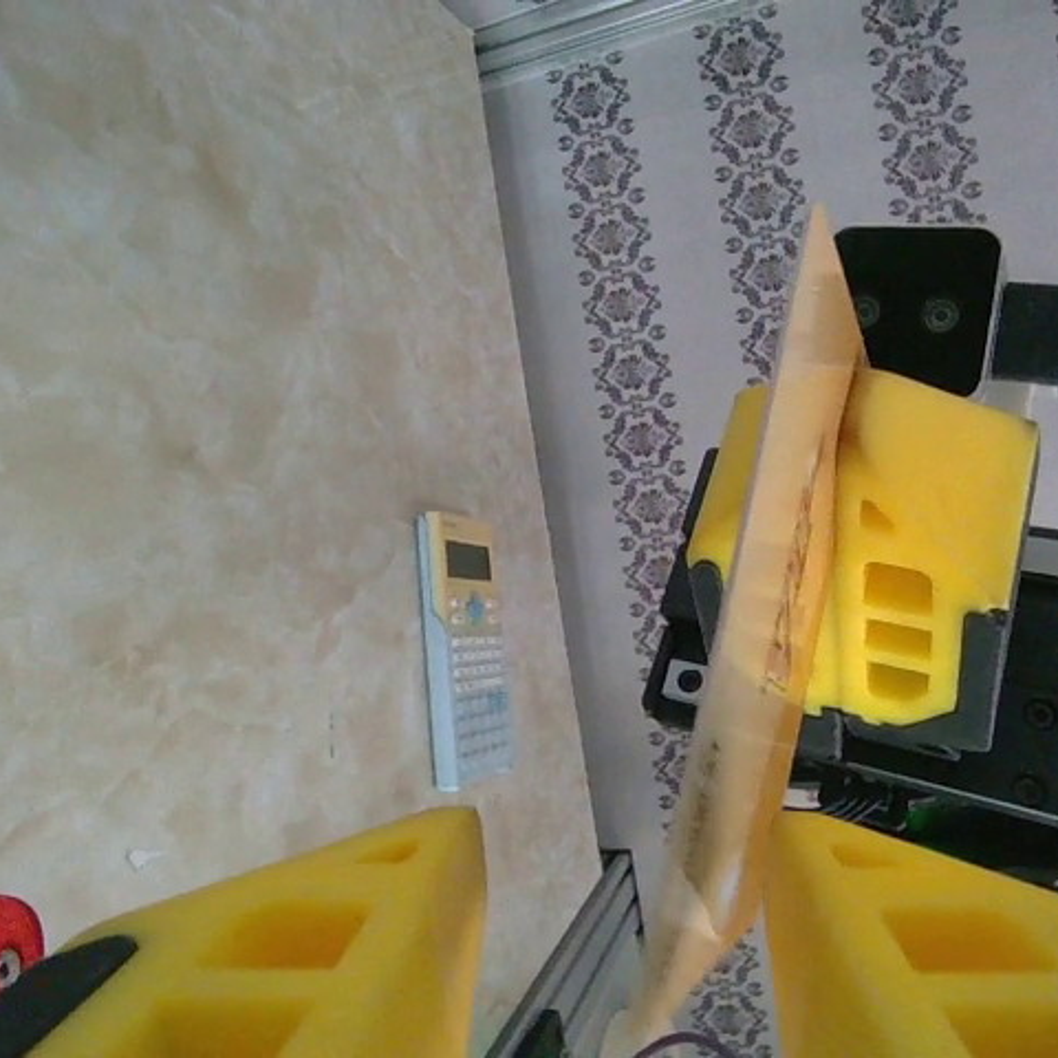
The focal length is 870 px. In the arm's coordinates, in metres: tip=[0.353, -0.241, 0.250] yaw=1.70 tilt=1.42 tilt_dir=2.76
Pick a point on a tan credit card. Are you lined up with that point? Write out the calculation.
Tan credit card: pixel (774, 574)
Going straight down, the gripper lands at: (625, 852)
Offset right in the image ≈ -0.005 m (measured in the arm's xy plane; from this camera angle, the point appears right of the landing spot)
Offset up in the image ≈ 0.029 m
Image right, in the arm's axes = (cos(yaw), sin(yaw)) = (cos(1.70), sin(1.70)) = (-0.129, 0.992)
Image up, in the arm's axes = (-sin(yaw), cos(yaw)) = (-0.992, -0.129)
Move = offset right × image right + offset up × image up = -0.005 × (-0.129, 0.992) + 0.029 × (-0.992, -0.129) = (-0.028, -0.009) m
Goal = tip + move = (0.353, -0.241) + (-0.028, -0.009) = (0.325, -0.250) m
Length of the move = √((-0.028)² + (-0.009)²) = 0.029 m
Lined up (within 0.02 m)? 0.029 ≥ 0.02, so no
